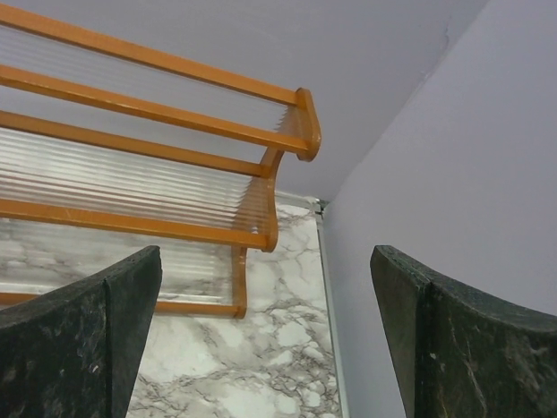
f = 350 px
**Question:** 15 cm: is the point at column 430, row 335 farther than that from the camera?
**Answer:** nope

